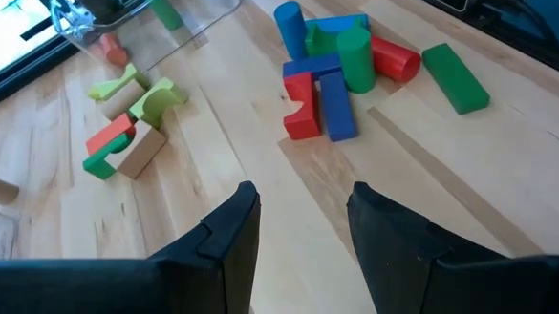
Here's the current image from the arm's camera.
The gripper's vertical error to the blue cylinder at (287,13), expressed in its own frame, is 7.4 cm up.
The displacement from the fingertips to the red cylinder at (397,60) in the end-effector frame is 10.4 cm to the right, 3.2 cm up and 20.0 cm forward.
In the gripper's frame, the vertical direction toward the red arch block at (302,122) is down.
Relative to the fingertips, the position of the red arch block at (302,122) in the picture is higher.
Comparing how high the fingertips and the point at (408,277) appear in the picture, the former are higher.
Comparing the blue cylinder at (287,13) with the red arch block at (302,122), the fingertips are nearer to the red arch block.
